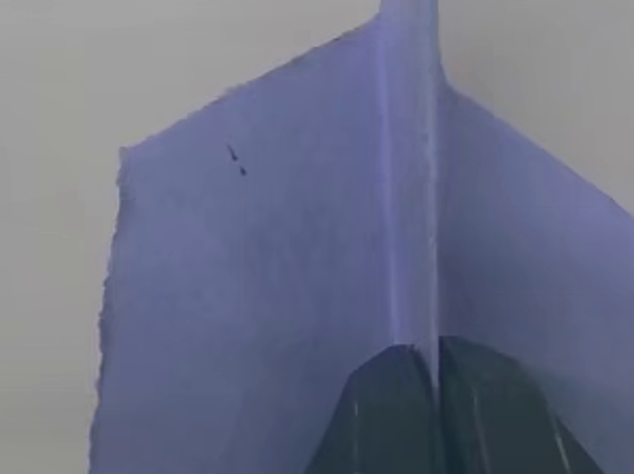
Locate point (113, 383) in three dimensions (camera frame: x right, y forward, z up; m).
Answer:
(-0.027, 0.110, -0.019)

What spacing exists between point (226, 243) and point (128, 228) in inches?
0.63

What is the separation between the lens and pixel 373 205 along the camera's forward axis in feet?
0.371

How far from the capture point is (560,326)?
0.340 ft

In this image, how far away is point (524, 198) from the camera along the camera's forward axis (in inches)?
4.46

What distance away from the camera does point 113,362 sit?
0.367ft

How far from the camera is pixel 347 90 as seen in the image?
0.123m

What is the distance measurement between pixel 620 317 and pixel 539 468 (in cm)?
4.6

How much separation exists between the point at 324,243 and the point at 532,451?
5.0cm

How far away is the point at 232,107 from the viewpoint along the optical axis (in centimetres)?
12.7

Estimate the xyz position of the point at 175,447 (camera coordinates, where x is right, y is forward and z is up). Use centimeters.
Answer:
(-1.8, 10.4, -2.6)

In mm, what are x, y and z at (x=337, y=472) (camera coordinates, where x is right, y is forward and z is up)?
(2, 69, -20)

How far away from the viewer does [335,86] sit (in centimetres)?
12.4

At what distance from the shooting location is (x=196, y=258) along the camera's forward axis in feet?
0.379

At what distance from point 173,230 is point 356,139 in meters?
0.029

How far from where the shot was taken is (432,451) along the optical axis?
7.0 cm
